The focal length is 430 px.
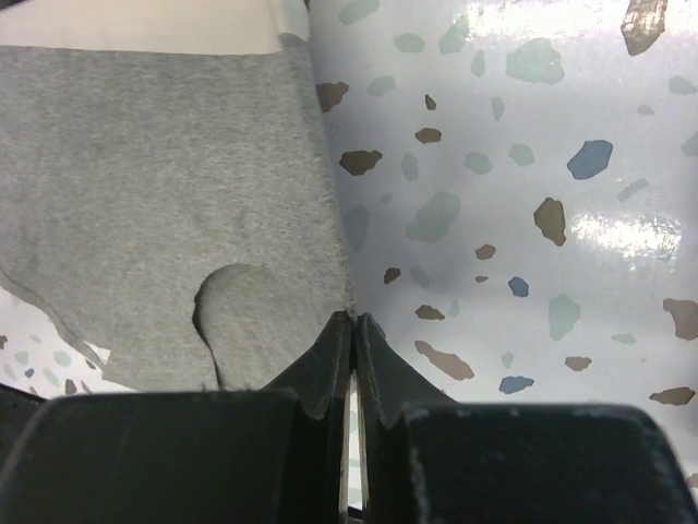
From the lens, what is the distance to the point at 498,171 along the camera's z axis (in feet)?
0.552

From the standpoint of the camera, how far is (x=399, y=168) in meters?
0.182

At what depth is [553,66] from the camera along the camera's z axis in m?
0.149

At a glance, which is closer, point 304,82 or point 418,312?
point 304,82

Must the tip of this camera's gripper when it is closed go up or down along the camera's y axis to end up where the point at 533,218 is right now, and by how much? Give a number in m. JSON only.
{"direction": "up", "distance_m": 0.038}

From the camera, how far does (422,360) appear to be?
21.2 centimetres

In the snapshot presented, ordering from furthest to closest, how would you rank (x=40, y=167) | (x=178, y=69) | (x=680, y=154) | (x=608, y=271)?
(x=40, y=167), (x=178, y=69), (x=608, y=271), (x=680, y=154)

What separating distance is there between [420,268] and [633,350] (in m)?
0.094

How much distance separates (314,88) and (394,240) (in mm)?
73

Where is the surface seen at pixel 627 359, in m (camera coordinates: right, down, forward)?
(0.113, 0.038, 0.177)

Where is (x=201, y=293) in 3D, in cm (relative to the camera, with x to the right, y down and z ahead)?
(-8.8, 1.4, 23.9)

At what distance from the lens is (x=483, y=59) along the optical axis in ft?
0.512

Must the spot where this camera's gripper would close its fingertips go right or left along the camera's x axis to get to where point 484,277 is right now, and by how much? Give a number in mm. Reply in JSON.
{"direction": "right", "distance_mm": 56}

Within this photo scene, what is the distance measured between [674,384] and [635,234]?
0.068 m

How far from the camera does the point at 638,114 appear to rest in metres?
0.146

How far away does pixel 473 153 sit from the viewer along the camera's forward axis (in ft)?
0.555

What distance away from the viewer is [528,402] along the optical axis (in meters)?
0.199

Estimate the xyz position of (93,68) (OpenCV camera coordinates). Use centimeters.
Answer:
(-13.3, -10.1, 21.3)

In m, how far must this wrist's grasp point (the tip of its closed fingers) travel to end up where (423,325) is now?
0.066

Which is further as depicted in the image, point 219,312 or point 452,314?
point 219,312

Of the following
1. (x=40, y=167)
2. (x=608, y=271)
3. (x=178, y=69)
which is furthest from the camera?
(x=40, y=167)

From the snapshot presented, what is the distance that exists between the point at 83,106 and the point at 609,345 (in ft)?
0.913

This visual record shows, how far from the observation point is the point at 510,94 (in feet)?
0.516

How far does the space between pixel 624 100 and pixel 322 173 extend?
0.117m

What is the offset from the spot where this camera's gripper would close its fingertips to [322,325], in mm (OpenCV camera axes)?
(-16, 10, 64)

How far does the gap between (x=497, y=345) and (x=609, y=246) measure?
0.063 metres

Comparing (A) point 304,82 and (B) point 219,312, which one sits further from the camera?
(B) point 219,312
